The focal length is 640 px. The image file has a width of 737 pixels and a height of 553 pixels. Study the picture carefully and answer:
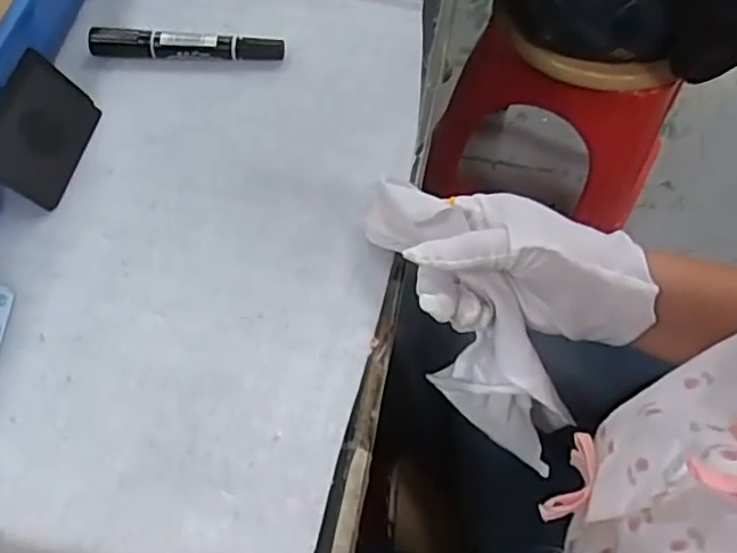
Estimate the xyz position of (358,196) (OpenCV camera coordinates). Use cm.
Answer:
(-0.9, -5.2, 41.3)

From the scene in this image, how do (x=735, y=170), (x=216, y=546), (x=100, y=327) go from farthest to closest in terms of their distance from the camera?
(x=735, y=170)
(x=100, y=327)
(x=216, y=546)

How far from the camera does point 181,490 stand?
1.071 ft

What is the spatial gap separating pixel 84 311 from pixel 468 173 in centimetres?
104.6

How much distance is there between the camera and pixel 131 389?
0.35 m

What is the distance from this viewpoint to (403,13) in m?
0.49

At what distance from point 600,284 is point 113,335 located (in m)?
0.27

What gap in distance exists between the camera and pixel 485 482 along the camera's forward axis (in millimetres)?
478

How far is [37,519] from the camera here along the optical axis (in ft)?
1.04

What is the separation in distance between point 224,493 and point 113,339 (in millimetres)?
110

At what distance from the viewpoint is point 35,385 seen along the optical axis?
34.5cm

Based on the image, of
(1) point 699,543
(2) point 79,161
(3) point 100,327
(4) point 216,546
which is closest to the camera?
(1) point 699,543

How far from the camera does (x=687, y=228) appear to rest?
1.26 metres

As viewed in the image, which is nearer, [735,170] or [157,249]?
[157,249]

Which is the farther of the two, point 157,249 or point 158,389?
point 157,249

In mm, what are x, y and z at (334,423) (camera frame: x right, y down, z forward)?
(-20, 77, 342)

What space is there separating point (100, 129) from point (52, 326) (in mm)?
148

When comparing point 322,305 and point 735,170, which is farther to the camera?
point 735,170

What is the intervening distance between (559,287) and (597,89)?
1.964 ft

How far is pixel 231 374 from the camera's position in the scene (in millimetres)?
352

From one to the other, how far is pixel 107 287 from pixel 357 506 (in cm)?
19.2

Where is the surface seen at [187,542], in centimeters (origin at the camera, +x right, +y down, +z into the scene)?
(-9.2, 13.1, 31.7)

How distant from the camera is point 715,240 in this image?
1.26 meters
